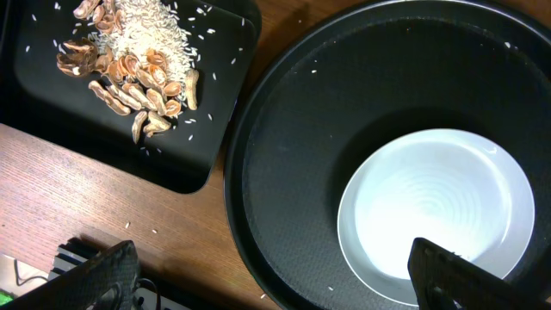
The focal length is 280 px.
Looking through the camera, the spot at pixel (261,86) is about 264 mm away.
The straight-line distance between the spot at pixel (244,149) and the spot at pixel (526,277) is 330 mm.
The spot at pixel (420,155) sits 279 mm from the camera.
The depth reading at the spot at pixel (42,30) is 287 mm.
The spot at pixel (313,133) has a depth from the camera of 287 mm.
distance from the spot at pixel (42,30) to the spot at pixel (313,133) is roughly 301 mm
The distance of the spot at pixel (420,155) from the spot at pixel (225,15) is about 238 mm.
